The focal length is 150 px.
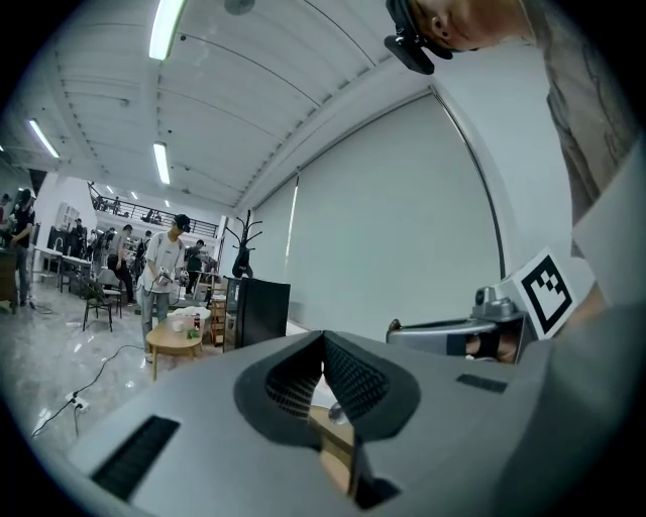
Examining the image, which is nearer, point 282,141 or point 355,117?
point 355,117

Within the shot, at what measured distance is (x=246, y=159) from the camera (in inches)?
79.27

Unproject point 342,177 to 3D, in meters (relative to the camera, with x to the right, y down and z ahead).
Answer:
(0.177, -0.729, 1.265)

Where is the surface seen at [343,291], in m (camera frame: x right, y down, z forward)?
(0.148, 0.235, 1.066)

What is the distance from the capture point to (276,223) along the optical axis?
2084 mm

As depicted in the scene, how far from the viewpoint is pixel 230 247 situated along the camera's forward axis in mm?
3794

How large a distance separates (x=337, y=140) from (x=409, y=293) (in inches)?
62.58

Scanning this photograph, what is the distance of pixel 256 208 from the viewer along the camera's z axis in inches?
115.52

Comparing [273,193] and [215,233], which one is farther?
[215,233]

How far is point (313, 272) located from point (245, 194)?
8.505ft

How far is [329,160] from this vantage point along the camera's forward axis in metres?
1.449

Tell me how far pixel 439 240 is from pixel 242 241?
1.562 metres

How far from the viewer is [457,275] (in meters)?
0.586

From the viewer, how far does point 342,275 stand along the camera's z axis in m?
1.098

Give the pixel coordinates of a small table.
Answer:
[174, 338]

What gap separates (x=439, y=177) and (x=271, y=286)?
51.02 inches

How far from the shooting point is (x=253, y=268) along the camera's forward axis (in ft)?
7.999

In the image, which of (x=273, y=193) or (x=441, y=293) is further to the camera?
(x=273, y=193)
